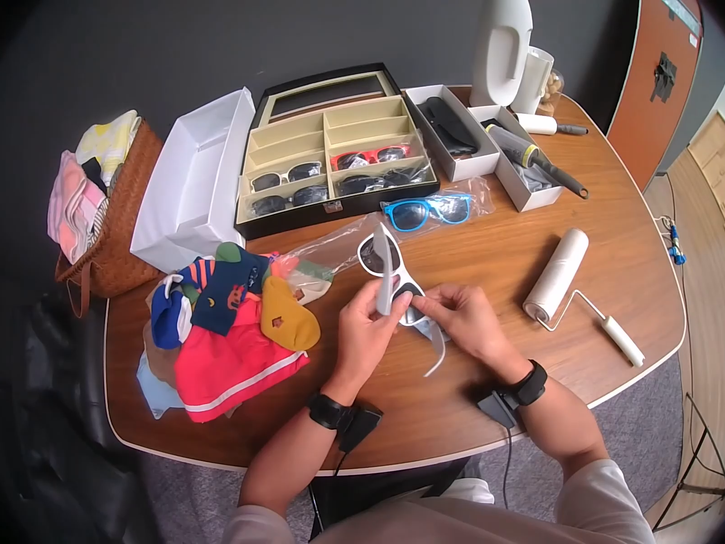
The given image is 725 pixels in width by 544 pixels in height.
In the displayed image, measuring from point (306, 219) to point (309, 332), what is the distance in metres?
0.343

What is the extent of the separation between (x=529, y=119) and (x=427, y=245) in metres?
0.383

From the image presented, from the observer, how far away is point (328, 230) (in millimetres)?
443

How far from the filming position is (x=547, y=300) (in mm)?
316

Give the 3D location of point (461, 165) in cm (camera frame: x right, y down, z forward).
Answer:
(16.0, -17.5, 41.4)

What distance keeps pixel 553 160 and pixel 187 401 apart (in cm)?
80.9

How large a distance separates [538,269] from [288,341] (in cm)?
39.6

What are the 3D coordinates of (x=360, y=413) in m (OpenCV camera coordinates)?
(-0.003, 0.173, 0.311)

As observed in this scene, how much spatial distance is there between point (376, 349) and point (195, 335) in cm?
23.7

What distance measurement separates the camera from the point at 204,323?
327 millimetres

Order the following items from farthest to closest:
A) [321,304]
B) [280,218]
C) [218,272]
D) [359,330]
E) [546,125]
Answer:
[280,218]
[546,125]
[321,304]
[218,272]
[359,330]

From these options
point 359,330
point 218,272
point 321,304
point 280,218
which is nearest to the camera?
point 359,330

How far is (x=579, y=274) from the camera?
1.235 ft

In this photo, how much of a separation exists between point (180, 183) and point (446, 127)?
2.004ft

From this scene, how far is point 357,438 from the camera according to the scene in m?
0.309

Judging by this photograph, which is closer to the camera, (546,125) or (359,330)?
(359,330)

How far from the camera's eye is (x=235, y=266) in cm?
35.9

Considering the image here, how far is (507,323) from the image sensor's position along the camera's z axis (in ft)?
1.188

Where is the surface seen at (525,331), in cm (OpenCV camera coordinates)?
(24.0, 8.7, 35.6)

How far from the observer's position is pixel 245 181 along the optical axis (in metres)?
0.477

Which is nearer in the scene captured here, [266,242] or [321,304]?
[321,304]

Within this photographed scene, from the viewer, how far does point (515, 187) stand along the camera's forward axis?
1.326 ft

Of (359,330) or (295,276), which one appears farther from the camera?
(295,276)
